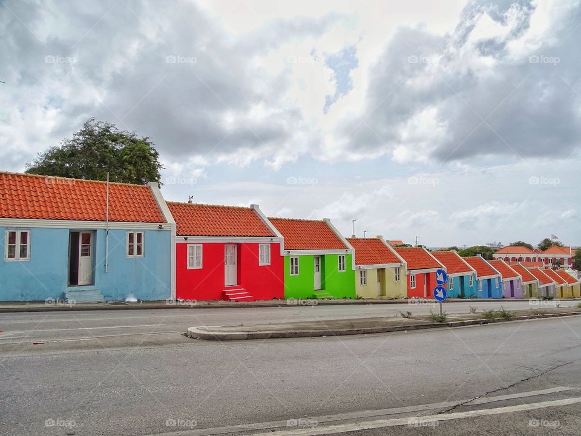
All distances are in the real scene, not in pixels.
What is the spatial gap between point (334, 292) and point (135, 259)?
46.7ft

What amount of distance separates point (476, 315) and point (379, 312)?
3.99m

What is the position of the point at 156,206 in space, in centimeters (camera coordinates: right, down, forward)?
(-676, -56, 2080)

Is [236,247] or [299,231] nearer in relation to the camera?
[236,247]

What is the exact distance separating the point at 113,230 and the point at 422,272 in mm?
28082

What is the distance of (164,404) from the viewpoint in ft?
17.6

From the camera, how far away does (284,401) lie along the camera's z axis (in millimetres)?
5695

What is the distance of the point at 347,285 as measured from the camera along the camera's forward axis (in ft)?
96.4

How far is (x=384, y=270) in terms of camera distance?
1308 inches

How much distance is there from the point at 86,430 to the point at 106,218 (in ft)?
49.3

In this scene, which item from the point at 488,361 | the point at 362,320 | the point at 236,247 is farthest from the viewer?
the point at 236,247

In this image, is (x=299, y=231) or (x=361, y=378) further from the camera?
(x=299, y=231)

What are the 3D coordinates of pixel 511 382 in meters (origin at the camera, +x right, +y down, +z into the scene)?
(3.79, 2.82, 7.09)

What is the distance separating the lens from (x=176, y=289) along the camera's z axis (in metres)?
19.8

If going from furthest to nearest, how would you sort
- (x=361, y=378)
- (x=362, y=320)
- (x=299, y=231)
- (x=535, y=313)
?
1. (x=299, y=231)
2. (x=535, y=313)
3. (x=362, y=320)
4. (x=361, y=378)

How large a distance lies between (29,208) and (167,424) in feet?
49.9

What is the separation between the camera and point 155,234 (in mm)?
19438

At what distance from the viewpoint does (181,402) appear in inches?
215

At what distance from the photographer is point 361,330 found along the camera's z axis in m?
11.5

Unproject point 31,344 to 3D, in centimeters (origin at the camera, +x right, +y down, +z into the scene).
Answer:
(-524, 257, 836)

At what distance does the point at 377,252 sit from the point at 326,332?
24344 millimetres

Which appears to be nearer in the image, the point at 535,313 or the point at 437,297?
the point at 437,297

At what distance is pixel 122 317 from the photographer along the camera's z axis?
43.4 ft
